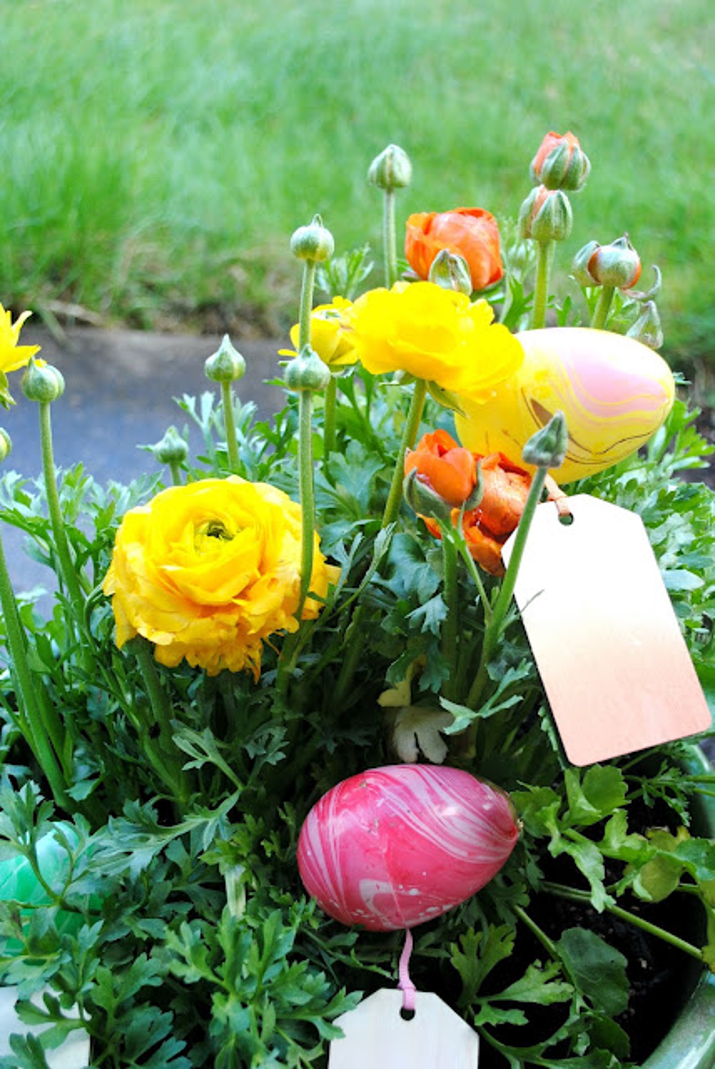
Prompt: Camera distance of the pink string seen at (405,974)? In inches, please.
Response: 19.4

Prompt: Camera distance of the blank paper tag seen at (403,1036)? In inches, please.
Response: 19.1

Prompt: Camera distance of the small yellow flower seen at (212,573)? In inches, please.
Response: 18.9

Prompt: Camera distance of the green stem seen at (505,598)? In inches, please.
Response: 18.7

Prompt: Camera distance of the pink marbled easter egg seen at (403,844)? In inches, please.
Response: 19.4

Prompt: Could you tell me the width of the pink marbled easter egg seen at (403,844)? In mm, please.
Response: 46

